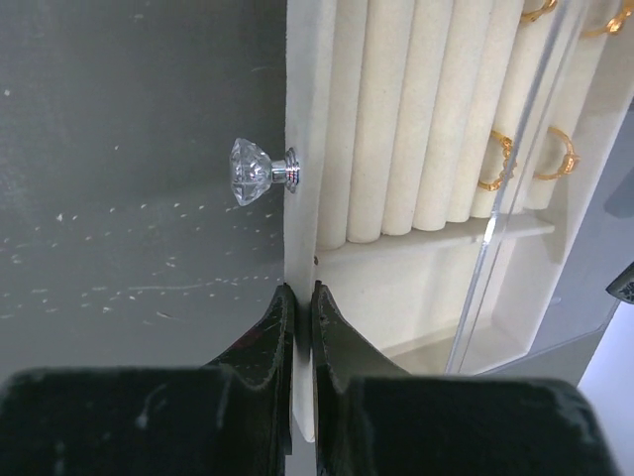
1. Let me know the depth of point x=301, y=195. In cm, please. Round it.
Depth: 12 centimetres.
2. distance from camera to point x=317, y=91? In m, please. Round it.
0.11 metres, roughly.
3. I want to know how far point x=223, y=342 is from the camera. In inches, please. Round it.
Depth: 10 inches.
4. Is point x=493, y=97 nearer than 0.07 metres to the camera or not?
no
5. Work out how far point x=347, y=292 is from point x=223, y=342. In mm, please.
Somewhere around 102 millimetres.
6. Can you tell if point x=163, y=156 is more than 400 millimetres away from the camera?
no
